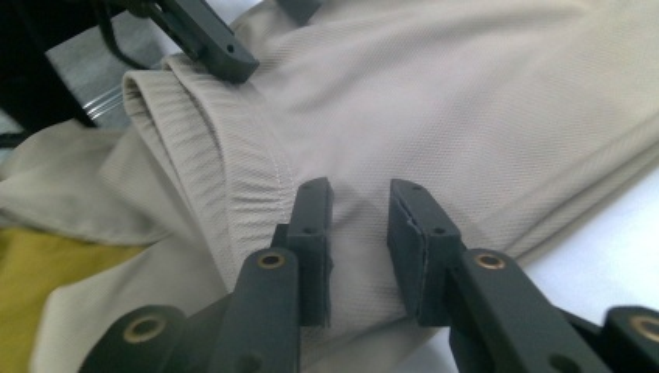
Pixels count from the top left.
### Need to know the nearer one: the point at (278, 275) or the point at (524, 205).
the point at (278, 275)

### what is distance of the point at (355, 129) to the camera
12.3 centimetres

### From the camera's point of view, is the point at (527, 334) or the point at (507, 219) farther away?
the point at (507, 219)

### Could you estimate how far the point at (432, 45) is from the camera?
14.2 centimetres

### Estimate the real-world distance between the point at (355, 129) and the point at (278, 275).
7.3 centimetres

